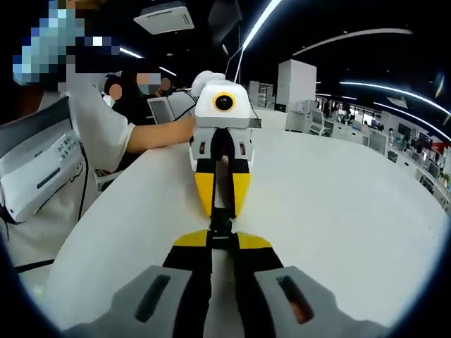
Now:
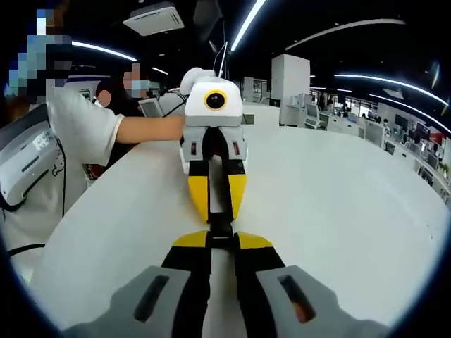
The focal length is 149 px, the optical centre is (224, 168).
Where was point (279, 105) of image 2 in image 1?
[284, 110]
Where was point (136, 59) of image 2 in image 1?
[143, 57]
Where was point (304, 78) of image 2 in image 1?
[310, 84]
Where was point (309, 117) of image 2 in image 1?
[314, 123]
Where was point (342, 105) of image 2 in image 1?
[346, 112]
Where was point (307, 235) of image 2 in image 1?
[338, 231]
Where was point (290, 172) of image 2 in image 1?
[313, 177]
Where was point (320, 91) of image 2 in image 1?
[325, 97]
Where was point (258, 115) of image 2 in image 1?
[264, 119]
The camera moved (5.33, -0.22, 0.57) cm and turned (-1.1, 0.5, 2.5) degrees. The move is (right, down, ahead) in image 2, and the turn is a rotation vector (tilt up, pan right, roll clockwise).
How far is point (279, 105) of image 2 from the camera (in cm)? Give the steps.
In image 1: (284, 110)
Lens distortion: too large to triangulate
Depth by eye ≈ 437.4 cm
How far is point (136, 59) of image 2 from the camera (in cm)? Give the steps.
In image 1: (143, 57)
Lens distortion: too large to triangulate
Depth by eye ≈ 329.6 cm
